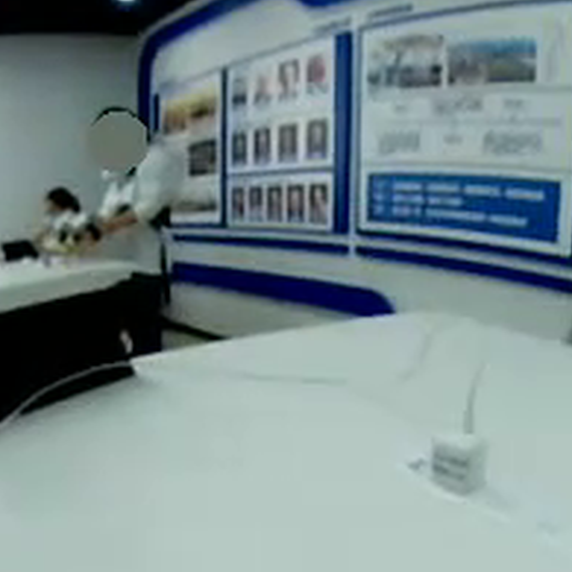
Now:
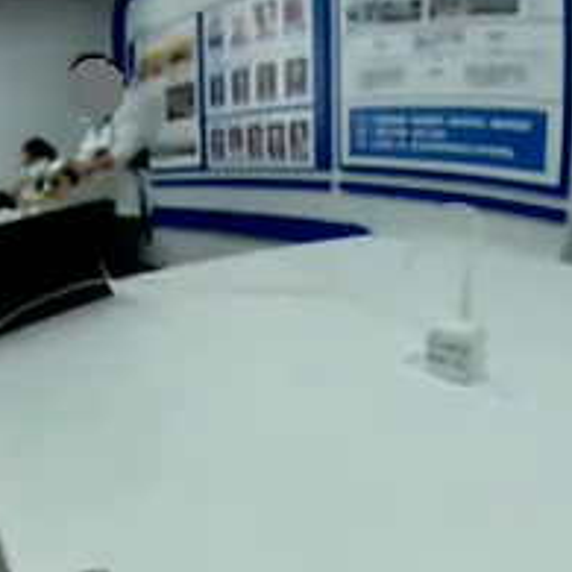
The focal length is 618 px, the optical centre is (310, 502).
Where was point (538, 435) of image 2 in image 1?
[530, 550]
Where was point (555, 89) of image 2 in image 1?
[569, 158]
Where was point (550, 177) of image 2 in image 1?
[562, 247]
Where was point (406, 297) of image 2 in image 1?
[413, 396]
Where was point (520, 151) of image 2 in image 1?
[534, 220]
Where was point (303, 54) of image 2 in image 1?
[324, 115]
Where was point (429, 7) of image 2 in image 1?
[448, 73]
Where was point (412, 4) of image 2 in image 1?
[431, 69]
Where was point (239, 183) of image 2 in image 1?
[258, 242]
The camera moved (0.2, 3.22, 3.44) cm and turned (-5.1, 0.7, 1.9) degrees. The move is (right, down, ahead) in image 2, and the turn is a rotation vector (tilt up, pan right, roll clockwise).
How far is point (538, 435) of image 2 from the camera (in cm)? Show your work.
Match in image 1: (530, 550)
Lens distortion: too large to triangulate
Depth ≈ 35.0 cm
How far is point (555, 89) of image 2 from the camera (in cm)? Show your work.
Match in image 1: (569, 158)
Lens distortion: too large to triangulate
Depth ≈ 167.3 cm
